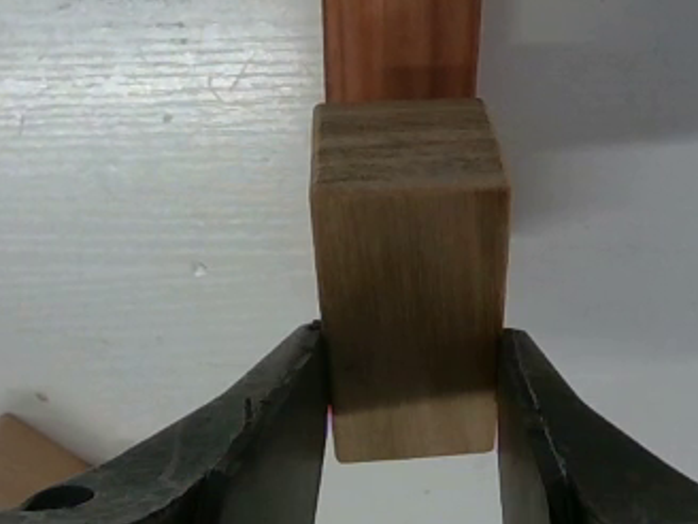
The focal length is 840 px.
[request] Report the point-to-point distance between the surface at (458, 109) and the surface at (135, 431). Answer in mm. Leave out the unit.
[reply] 144
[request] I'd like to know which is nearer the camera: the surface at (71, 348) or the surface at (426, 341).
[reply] surface at (426, 341)
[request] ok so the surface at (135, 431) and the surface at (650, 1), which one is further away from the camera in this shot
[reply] surface at (135, 431)
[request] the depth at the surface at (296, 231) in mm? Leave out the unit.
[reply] 199
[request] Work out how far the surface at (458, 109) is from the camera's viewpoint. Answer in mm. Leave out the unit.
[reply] 141
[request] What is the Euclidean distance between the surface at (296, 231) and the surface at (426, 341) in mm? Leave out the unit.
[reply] 68
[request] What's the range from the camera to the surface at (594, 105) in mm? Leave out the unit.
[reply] 176
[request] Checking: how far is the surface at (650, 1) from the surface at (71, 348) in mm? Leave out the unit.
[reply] 163
